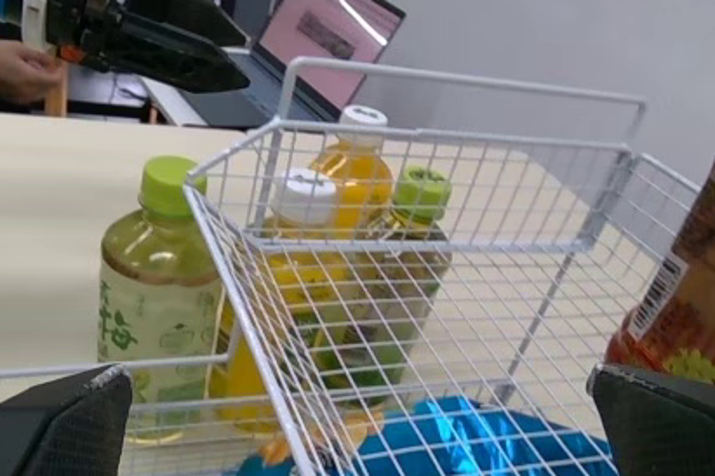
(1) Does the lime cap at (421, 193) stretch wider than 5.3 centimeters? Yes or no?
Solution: No
